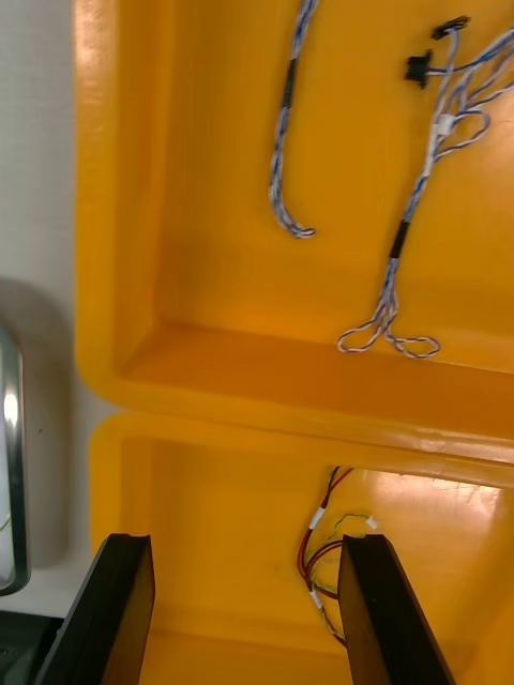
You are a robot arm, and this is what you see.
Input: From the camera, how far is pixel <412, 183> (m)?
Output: 0.210
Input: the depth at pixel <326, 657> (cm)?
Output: 37.7
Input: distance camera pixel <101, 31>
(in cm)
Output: 13.5
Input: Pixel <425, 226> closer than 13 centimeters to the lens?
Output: Nope
